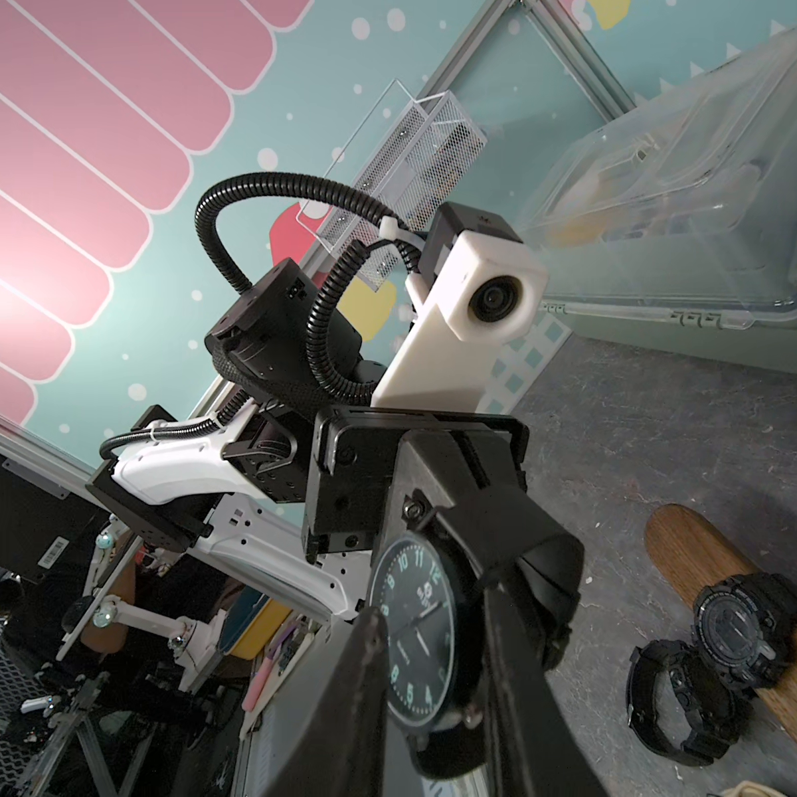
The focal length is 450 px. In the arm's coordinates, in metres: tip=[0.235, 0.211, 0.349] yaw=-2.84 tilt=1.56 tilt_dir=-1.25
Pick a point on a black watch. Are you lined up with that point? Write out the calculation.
Black watch: at (749, 610)
Going straight down, the gripper lands at: (458, 659)
Error right in the picture ≈ 0.024 m
Error up in the picture ≈ 0.113 m
Picture right, in the arm's axes = (cos(yaw), sin(yaw)) = (cos(-2.84), sin(-2.84)) = (-0.955, -0.297)
Picture up, in the arm's axes = (-sin(yaw), cos(yaw)) = (0.297, -0.955)
Move = error right × picture right + error up × picture up = 0.024 × (-0.955, -0.297) + 0.113 × (0.297, -0.955) = (0.011, -0.115) m
New position = tip + move = (0.235, 0.211) + (0.011, -0.115) = (0.246, 0.096) m
Distance to move = √(0.011² + (-0.115)²) = 0.116 m
Lined up (within 0.02 m)? 0.116 ≥ 0.02, so no
